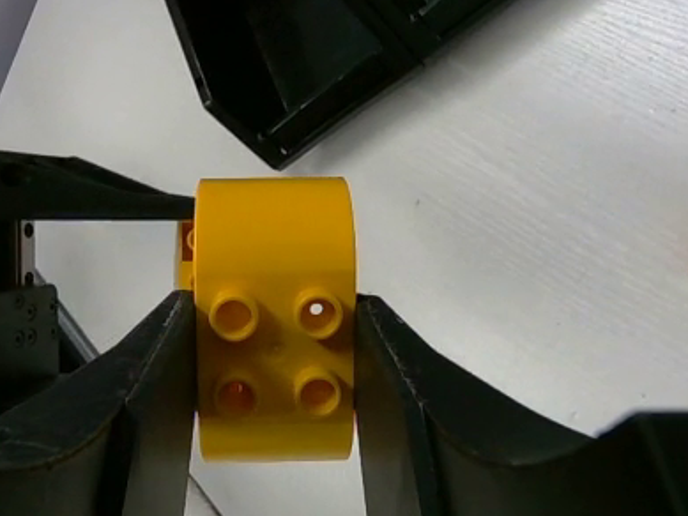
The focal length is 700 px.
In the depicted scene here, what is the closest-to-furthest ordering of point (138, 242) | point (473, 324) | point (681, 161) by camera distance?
point (681, 161) → point (473, 324) → point (138, 242)

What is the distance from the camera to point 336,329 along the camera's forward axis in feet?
0.453

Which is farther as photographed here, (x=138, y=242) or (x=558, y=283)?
(x=138, y=242)

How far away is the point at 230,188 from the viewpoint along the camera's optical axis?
144mm

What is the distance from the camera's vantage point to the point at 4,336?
250 mm

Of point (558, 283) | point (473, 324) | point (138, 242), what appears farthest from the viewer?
point (138, 242)

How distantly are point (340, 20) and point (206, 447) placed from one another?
376mm

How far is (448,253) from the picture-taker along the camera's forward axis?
0.411 metres

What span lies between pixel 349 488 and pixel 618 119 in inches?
10.35

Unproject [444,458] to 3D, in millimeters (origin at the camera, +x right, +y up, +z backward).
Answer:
(9, -19, -68)

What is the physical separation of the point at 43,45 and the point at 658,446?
747 millimetres

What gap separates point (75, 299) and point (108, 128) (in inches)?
6.18

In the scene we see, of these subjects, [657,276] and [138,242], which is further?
[138,242]

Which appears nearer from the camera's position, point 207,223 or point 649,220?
point 207,223

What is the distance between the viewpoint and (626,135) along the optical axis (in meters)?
0.360

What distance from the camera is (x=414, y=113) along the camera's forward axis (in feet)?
1.405

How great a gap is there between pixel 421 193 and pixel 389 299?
67mm

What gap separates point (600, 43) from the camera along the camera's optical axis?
369 millimetres

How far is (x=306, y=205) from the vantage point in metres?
0.142

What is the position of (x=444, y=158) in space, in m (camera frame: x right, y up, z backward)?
(0.059, 0.059, -0.415)

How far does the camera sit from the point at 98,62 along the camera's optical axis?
24.21 inches

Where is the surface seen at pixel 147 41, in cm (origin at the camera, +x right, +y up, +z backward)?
(-16.9, 18.7, -57.6)

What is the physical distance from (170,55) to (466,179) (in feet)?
0.947
